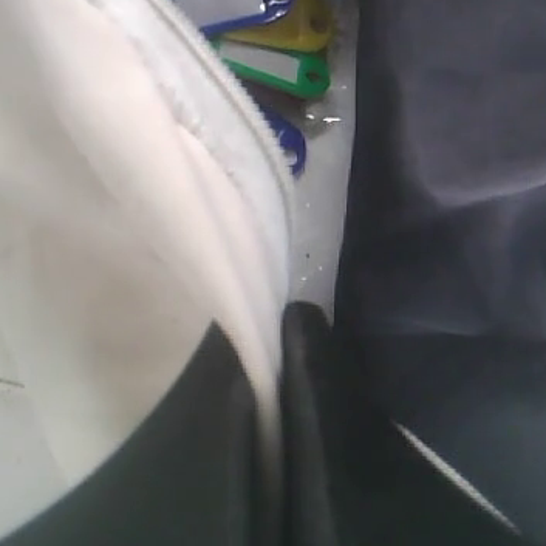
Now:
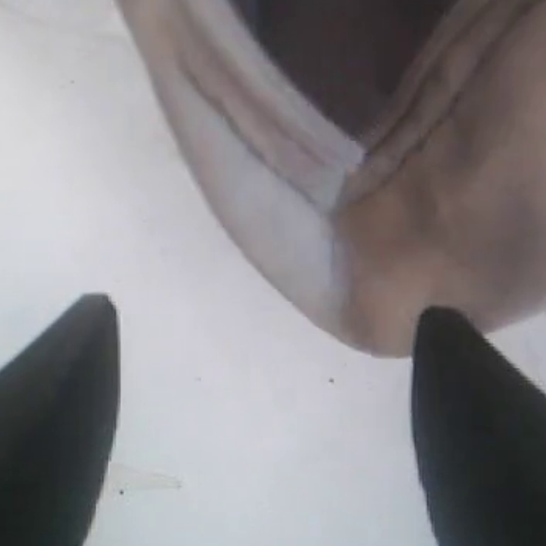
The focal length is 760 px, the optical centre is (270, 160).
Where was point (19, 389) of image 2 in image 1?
on the gripper
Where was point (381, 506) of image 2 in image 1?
out of view
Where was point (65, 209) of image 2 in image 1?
out of view
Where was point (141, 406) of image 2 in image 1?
out of view
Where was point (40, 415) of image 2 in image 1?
on the gripper
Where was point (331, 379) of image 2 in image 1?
out of view
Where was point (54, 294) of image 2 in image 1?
out of view
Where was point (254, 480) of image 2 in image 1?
out of view
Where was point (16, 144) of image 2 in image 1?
out of view
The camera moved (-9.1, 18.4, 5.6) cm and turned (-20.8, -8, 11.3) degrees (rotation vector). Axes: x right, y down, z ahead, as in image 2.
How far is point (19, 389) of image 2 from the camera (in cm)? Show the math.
Same point in image 1: it moves with the camera, so can't triangulate
Depth ~ 8.7 cm
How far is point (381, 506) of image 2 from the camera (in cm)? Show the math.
Same point in image 1: out of view, so can't triangulate
Depth ~ 30.5 cm
